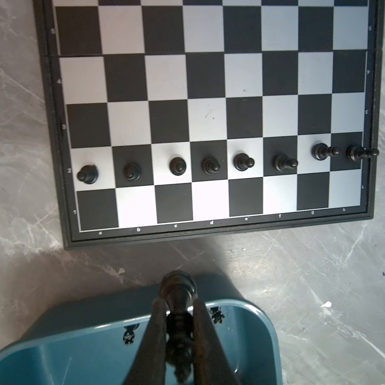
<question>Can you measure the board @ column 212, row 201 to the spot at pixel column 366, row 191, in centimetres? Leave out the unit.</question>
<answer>16.7</answer>
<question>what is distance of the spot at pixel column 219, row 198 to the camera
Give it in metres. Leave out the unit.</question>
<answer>0.213</answer>
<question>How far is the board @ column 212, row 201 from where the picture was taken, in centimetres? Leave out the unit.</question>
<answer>21.2</answer>
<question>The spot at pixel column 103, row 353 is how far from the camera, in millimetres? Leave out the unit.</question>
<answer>233</answer>
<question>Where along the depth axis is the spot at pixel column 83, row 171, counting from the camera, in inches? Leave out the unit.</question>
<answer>7.2</answer>
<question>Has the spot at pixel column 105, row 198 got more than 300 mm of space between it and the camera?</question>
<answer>nope</answer>
